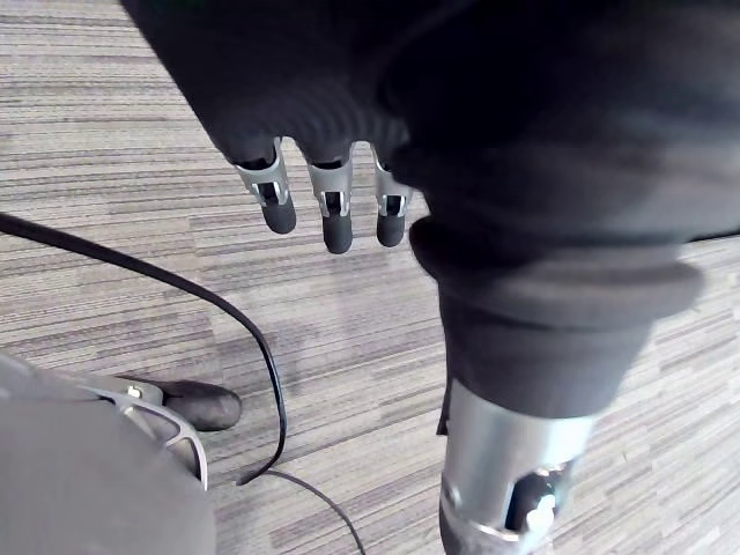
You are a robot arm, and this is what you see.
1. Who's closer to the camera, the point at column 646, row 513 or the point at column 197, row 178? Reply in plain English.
The closer one is the point at column 197, row 178.
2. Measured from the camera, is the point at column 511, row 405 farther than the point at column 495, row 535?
No
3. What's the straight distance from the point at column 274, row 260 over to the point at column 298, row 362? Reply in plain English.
Close to 18.3 cm.
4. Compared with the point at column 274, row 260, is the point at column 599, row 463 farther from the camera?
Yes
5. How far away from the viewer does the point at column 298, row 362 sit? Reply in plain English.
The camera is 60.6 cm from the point at column 298, row 362.
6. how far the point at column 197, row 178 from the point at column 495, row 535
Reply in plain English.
Approximately 63.2 cm.
